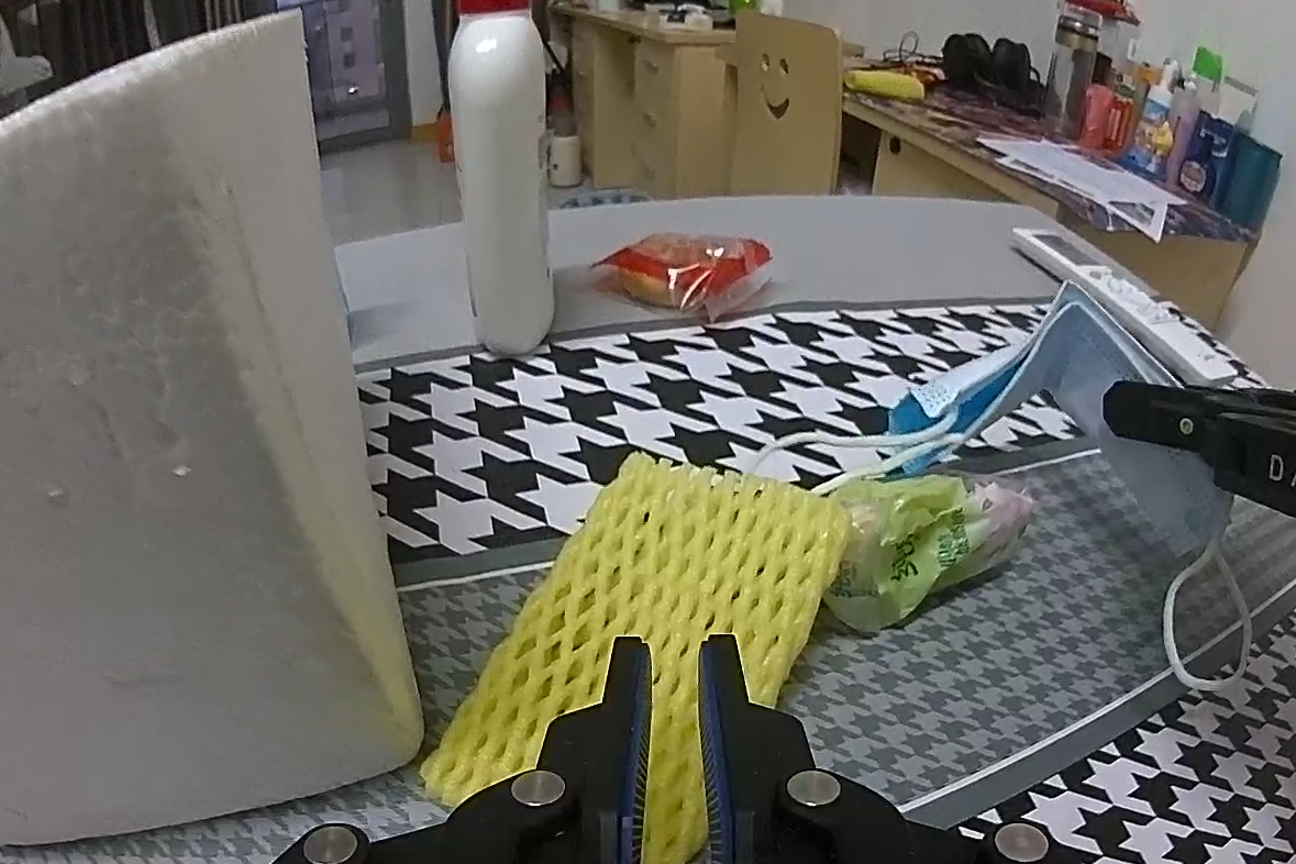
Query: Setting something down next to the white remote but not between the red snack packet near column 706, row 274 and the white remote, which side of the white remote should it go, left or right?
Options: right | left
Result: right
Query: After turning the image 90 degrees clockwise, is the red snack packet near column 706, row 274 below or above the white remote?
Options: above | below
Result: above
